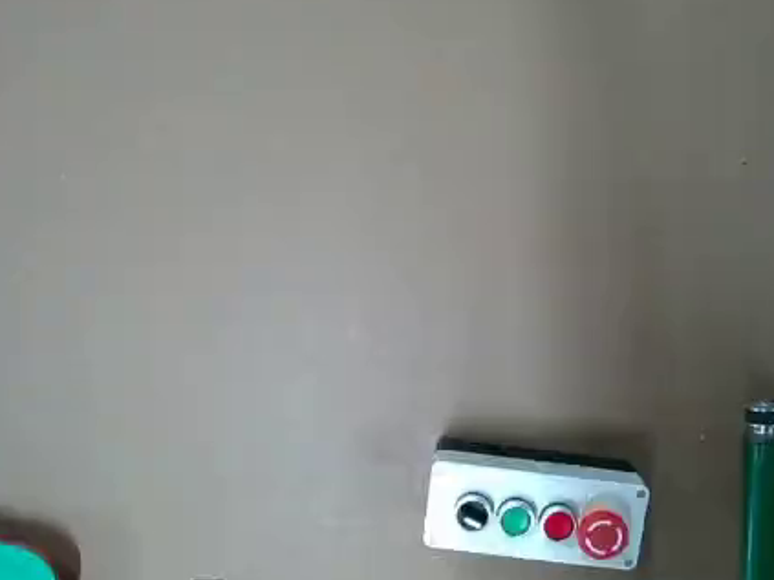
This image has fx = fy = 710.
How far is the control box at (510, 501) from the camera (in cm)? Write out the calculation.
Real size ≈ 17.0 cm
Edges: (428, 491), (646, 519)
Apparent size = √((646 - 428)² + (519 - 491)²) = 220 px
Depth = focal length · real size / apparent size = 710 · 17.0 / 220 = 54.9 cm
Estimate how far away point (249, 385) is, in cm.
60.0
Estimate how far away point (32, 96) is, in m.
0.557
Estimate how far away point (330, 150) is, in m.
0.567
